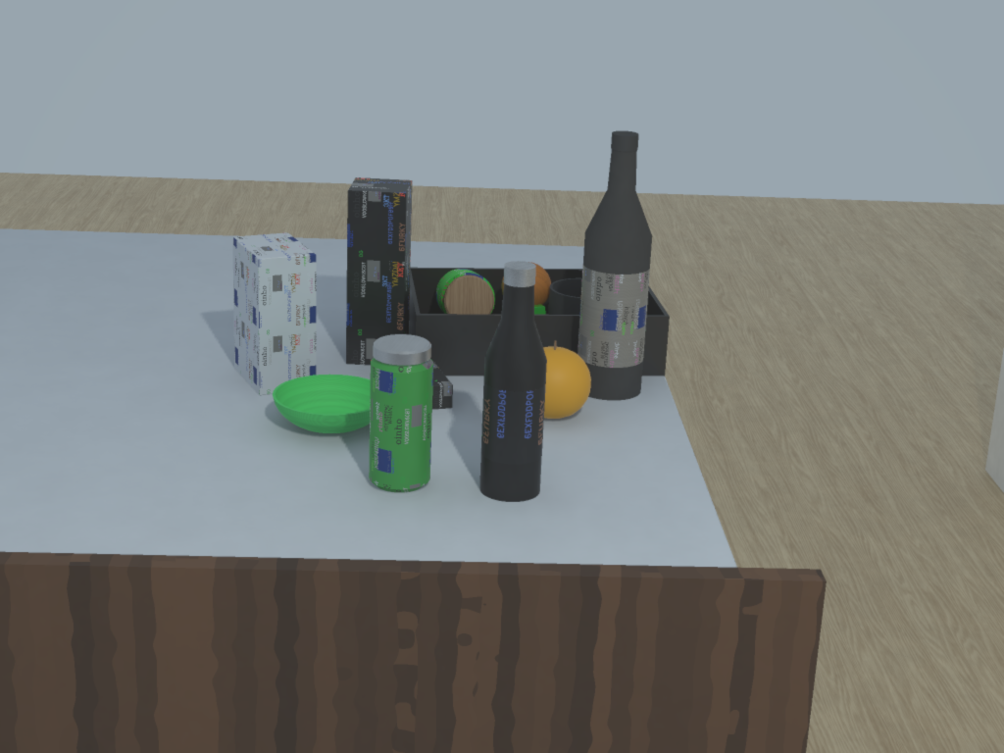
### How much farther into the scene does the spot at pixel (453, 353) lie than the spot at pixel (530, 371)?
37 cm

### Does the camera see the jar seen at (400, 413) from a shorter distance than the spot at pixel (433, 409)?
Yes

### Judging from the image, how far is the box seen at (274, 310) from the jar seen at (400, 413)?
31 cm

### Camera distance of the bottle seen at (616, 280)?
183 cm

### How far is the spot at pixel (387, 225) from where the picture was taken?
190 cm

### i need the depth for the box seen at (274, 310)
182 cm

### Answer this for the image: the spot at pixel (386, 296) closer to the camera than the spot at pixel (377, 446)?
No

